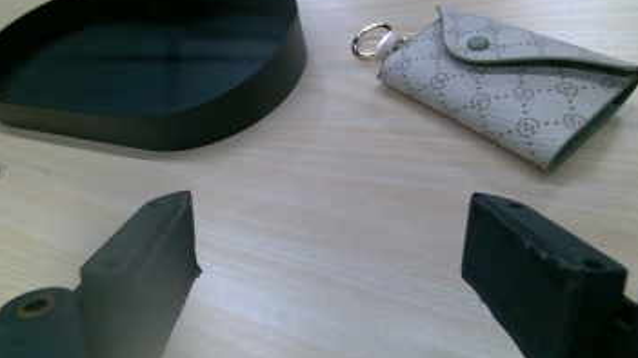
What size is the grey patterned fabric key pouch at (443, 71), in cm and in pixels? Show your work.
Physical span ≈ 15.0 cm
Edge pixels: (353, 43), (604, 121)
Span in the image = √((604 - 353)² + (121 - 43)²) = 263 px
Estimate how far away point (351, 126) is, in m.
0.222
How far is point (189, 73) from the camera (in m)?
0.289
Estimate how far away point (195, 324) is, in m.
0.172
